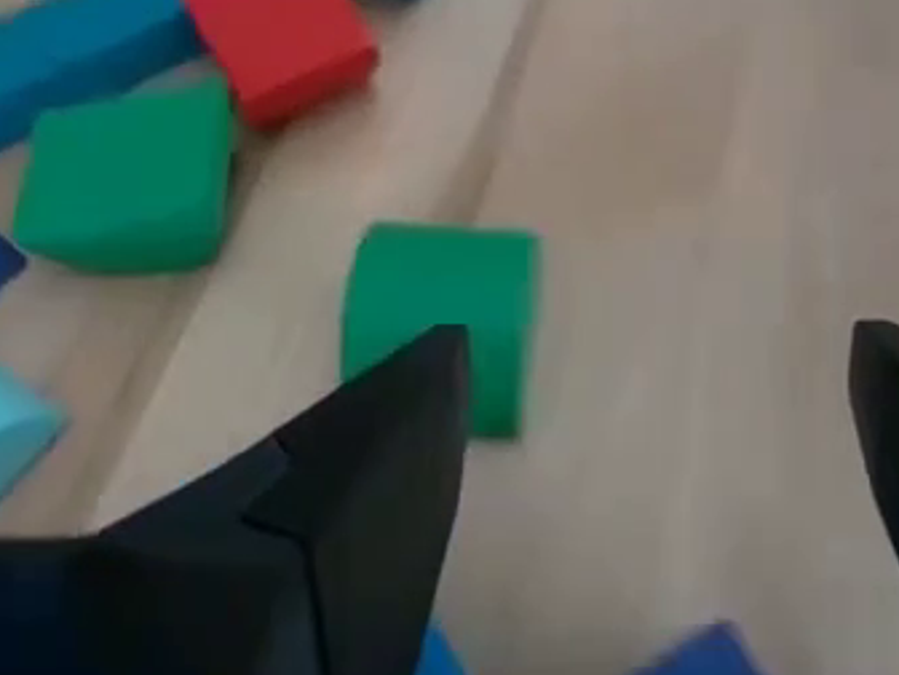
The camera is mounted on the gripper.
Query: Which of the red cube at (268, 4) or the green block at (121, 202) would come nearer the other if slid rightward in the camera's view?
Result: The green block.
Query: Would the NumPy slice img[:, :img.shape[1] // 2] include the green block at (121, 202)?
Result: Yes.
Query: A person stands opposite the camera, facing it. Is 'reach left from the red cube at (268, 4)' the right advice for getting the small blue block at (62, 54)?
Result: No.
